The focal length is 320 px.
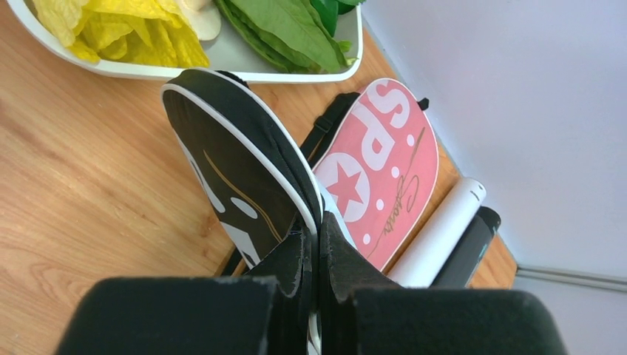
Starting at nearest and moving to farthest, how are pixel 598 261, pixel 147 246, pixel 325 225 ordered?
pixel 325 225, pixel 147 246, pixel 598 261

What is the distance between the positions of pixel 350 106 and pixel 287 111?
0.10m

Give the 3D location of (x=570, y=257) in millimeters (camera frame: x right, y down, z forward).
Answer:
(628, 193, 789)

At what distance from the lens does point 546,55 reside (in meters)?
0.47

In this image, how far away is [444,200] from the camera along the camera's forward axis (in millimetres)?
639

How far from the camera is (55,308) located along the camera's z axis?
0.28 m

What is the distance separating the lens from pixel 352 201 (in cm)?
46.7

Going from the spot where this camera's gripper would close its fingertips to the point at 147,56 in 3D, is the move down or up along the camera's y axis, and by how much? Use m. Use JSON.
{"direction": "up", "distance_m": 0.131}

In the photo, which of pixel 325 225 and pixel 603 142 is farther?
pixel 603 142

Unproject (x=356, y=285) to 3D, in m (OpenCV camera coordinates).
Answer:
(0.009, 0.024, 0.073)

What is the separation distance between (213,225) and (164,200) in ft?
0.20

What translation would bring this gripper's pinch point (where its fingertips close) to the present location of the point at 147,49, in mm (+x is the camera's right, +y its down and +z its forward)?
(-153, -136, 136)

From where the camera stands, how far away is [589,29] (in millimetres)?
423

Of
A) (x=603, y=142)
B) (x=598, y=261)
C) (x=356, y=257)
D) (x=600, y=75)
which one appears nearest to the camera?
(x=356, y=257)

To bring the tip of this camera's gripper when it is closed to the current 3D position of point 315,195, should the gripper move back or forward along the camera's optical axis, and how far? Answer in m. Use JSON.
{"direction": "back", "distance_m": 0.027}

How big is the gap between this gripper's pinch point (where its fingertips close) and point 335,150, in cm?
31.5

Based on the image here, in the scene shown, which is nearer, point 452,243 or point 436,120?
point 452,243

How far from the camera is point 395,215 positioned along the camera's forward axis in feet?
1.74

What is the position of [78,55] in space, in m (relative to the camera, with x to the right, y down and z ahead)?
(-0.167, -0.087, 0.220)

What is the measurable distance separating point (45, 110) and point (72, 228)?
0.350 feet

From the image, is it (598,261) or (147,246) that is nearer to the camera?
(147,246)

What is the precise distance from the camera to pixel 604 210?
633mm

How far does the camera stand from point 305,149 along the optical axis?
1.487 feet

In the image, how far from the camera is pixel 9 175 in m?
0.26

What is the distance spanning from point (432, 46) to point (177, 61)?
1.393 feet

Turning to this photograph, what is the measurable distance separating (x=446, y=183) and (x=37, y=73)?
0.66 meters

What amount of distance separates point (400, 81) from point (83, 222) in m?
0.53
